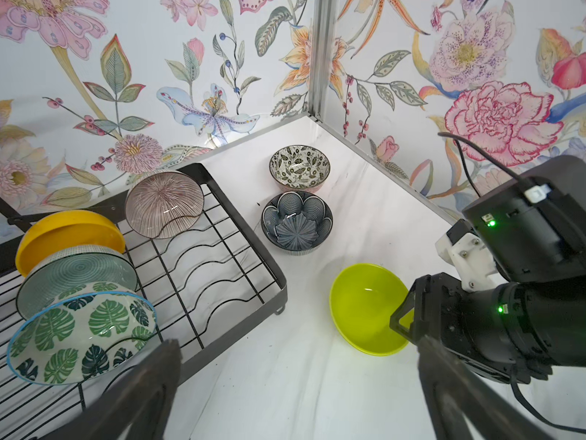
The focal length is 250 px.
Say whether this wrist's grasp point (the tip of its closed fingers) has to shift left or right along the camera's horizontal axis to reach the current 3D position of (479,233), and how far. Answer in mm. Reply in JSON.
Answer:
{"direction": "right", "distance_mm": 134}

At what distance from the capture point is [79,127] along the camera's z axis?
1.455 ft

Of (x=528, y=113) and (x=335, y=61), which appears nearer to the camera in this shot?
(x=528, y=113)

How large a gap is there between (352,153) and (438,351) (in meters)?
0.55

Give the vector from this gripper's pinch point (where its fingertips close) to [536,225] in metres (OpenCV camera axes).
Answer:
(0.149, -0.046, 0.053)

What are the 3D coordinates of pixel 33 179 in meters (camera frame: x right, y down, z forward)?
(-0.455, -0.067, 0.446)

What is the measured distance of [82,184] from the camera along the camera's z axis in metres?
0.49

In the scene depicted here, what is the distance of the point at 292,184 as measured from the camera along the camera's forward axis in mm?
510

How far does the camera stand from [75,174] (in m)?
0.48

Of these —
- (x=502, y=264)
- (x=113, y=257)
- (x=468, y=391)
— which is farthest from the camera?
(x=113, y=257)

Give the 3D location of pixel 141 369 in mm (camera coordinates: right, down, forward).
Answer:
(-46, 42, 78)

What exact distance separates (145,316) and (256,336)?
0.472 feet

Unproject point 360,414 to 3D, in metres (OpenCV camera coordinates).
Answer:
(0.081, 0.218, 0.299)

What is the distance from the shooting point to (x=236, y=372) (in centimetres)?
32.5

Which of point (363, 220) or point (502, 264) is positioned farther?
point (363, 220)

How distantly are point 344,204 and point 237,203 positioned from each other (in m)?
0.21

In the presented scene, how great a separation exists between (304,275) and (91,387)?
0.29 metres

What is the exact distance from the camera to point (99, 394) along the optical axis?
0.30 metres

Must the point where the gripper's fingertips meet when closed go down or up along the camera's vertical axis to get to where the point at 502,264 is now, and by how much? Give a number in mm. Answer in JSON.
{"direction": "up", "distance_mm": 19}

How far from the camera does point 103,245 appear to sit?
13.94 inches

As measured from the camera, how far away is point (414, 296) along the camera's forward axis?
26.7 cm

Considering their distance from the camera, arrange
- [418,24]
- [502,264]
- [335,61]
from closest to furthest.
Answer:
[502,264] < [418,24] < [335,61]

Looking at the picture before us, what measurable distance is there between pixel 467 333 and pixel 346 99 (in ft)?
1.87

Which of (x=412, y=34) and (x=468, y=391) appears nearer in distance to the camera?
(x=468, y=391)

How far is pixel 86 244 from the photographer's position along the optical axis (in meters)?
0.34

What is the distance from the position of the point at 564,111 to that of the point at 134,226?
64.1cm

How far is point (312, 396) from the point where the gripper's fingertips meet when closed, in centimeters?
26.6
